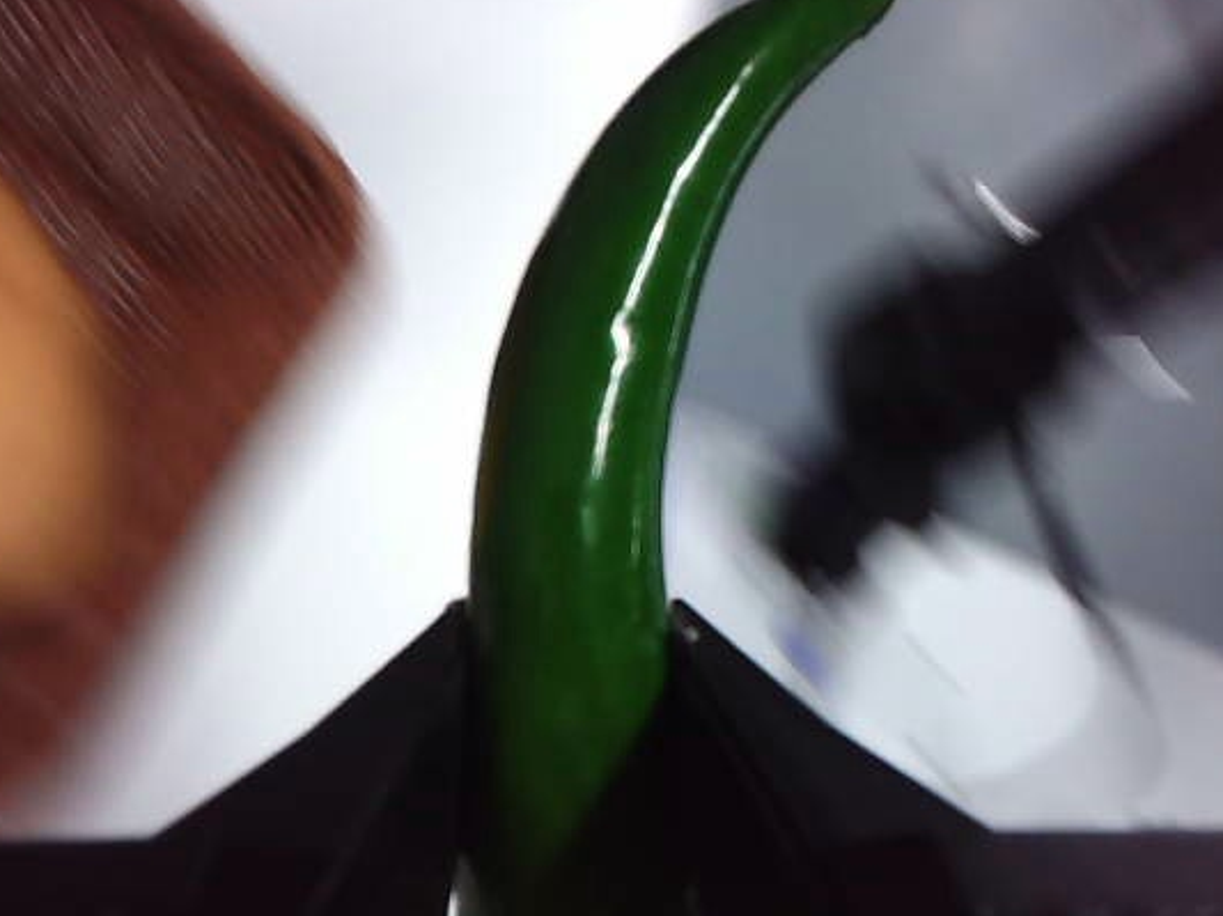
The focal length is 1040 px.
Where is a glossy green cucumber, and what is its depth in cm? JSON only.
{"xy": [565, 602], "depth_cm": 10.5}
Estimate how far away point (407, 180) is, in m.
0.49
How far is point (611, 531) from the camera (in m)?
0.11
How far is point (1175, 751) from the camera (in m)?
0.53
